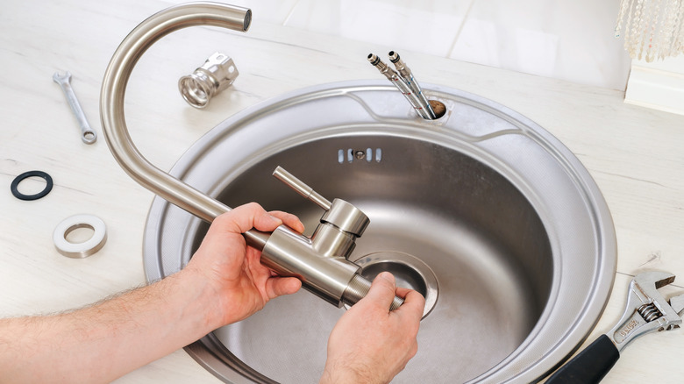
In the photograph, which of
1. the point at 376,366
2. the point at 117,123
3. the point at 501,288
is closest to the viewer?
the point at 376,366

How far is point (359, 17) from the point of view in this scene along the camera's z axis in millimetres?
1299

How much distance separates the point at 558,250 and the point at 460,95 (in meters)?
0.34

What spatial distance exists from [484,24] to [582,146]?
16.7 inches

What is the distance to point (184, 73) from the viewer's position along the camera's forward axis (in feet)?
3.79

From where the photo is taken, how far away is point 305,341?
1.00 m

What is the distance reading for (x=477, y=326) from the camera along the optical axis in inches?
39.6

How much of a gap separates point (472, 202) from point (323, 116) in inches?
12.3

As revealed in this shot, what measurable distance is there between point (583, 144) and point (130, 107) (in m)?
0.80

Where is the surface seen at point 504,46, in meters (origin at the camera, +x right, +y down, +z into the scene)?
(0.33, -0.29, 1.21)

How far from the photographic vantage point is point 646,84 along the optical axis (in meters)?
1.02

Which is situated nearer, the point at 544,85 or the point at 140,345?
the point at 140,345

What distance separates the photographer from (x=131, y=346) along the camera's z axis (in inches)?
29.4

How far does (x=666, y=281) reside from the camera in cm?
79

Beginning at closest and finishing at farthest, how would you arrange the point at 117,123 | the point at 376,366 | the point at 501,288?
the point at 376,366 < the point at 117,123 < the point at 501,288

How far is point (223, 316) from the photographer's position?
827 millimetres

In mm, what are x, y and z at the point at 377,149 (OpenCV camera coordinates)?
(65, -78, 1096)

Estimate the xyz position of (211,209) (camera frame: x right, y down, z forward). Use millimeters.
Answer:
(-184, 25, 844)

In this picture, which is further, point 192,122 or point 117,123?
point 192,122

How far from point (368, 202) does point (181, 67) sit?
0.45 metres

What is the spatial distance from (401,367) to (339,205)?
23 cm

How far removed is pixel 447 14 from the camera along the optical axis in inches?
51.2

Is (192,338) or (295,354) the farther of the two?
(295,354)
